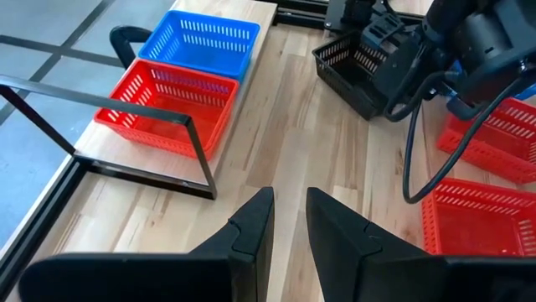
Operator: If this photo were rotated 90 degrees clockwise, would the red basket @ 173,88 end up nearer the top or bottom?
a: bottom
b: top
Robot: b
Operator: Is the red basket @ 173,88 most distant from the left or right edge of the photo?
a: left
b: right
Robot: b
